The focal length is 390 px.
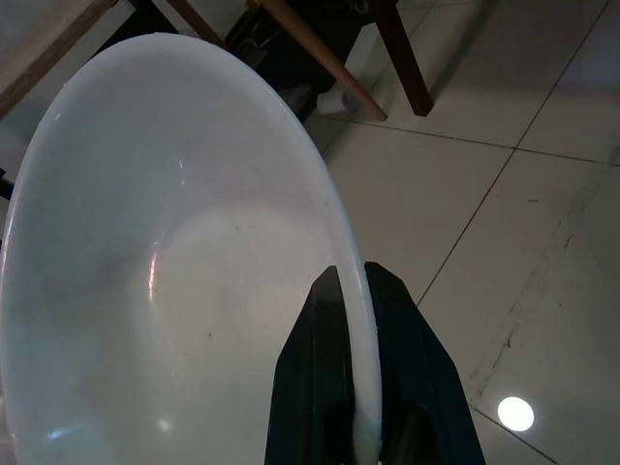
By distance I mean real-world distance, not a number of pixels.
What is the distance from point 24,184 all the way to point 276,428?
0.12 meters

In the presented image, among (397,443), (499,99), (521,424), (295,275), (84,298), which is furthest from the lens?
(499,99)

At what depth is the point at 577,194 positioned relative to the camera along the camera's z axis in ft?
2.59

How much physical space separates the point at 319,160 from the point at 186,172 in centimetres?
7.0

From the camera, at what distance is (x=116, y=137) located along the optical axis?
123 mm

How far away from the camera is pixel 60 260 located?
147mm

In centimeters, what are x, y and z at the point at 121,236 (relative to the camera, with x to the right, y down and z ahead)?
(-7.0, 0.4, 14.6)

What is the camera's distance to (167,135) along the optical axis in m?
0.12

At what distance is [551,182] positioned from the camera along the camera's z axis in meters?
0.83

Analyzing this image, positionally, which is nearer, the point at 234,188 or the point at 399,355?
the point at 399,355

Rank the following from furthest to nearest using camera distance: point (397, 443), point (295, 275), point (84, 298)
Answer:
point (84, 298)
point (295, 275)
point (397, 443)

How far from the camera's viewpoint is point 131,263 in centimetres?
14.9

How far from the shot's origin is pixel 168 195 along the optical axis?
0.13 metres

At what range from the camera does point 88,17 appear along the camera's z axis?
2.159 feet

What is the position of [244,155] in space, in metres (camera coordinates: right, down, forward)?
(-0.018, -0.019, 0.106)

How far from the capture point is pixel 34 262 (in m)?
0.14

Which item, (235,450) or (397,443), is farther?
(235,450)

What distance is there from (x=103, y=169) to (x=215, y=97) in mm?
65

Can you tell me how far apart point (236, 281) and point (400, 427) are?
0.245 ft

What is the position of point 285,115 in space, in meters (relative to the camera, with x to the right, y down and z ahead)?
(-0.004, -0.020, 0.072)

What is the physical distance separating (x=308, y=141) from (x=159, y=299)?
0.10 m

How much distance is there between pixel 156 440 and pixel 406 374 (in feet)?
0.36
